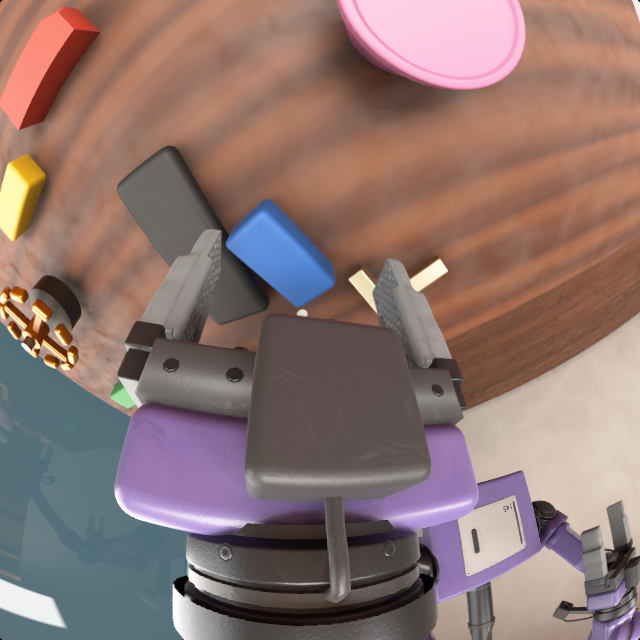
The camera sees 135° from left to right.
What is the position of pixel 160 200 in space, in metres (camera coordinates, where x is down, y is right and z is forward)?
(-0.083, -0.111, 0.154)

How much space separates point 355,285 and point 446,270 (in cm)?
7.8

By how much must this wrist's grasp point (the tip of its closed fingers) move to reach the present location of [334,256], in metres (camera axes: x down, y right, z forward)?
(-0.018, 0.022, 0.062)

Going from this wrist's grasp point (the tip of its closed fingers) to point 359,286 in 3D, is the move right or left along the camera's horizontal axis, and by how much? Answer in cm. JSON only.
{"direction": "right", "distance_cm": 4.2}

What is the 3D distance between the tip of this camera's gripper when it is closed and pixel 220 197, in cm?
8.6

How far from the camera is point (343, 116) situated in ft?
0.457

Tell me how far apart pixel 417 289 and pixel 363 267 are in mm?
51

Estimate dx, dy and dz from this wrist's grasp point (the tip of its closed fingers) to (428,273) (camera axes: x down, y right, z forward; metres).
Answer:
(-0.005, 0.100, 0.057)

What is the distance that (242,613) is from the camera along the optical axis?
0.027 m

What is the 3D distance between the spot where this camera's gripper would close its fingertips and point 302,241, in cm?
3.7

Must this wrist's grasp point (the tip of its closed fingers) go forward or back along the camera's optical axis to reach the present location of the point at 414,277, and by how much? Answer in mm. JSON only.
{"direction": "forward", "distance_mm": 62}

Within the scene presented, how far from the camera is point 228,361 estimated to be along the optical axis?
0.229ft

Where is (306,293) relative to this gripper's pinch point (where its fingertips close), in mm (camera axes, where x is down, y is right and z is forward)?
(13, 0, 50)

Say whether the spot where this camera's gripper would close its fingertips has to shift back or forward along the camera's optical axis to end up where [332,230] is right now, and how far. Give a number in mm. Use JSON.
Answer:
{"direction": "forward", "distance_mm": 46}

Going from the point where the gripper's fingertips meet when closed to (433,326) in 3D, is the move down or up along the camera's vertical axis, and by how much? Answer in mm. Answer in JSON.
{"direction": "down", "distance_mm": 36}

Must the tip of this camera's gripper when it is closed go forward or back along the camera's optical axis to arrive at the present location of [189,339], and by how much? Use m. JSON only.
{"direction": "back", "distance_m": 0.048}

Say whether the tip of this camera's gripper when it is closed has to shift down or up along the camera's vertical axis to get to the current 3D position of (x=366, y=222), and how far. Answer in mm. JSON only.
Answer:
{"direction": "up", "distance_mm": 41}

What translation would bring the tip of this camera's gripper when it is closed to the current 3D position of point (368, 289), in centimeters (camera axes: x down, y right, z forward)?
(0.9, 4.9, 6.2)

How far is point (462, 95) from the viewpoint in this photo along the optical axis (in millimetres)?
121
